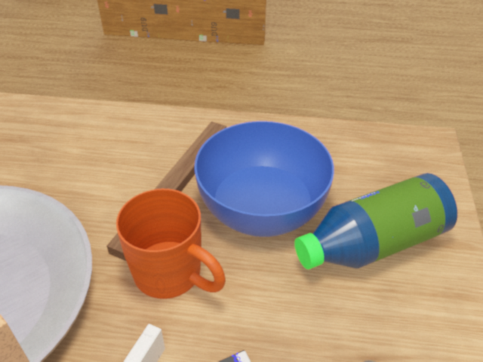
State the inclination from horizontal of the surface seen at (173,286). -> ~86 deg
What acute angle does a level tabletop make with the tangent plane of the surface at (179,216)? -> ~87 deg
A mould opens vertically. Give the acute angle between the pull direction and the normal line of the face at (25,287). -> ~0 deg
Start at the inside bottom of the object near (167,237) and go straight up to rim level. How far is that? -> ~0.070 m
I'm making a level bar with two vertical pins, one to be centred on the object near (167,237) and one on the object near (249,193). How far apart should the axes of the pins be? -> ~0.128 m
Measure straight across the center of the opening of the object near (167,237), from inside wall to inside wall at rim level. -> ~0.069 m
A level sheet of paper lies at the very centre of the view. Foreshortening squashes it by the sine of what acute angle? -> ~45 deg
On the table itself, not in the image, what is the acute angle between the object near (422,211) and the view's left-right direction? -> ~25 deg
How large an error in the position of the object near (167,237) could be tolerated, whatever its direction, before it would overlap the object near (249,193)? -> ~0.023 m
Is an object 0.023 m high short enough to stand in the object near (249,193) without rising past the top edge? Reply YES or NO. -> YES
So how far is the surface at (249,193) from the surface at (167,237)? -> ~0.104 m
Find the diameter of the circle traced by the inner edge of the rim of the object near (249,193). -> ~0.135 m
